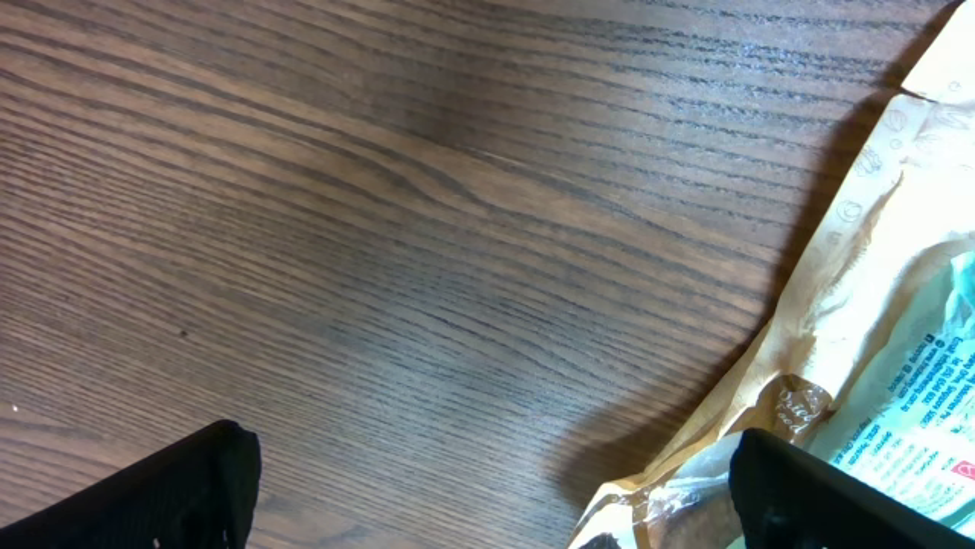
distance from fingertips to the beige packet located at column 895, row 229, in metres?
Roughly 0.120 metres.
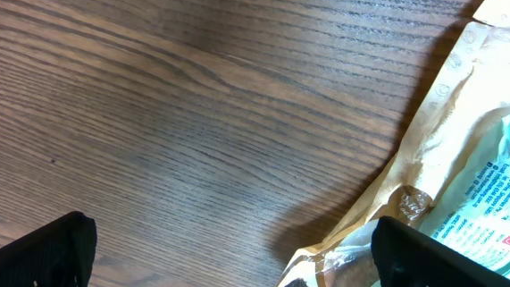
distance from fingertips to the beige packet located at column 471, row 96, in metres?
Roughly 0.122 metres.
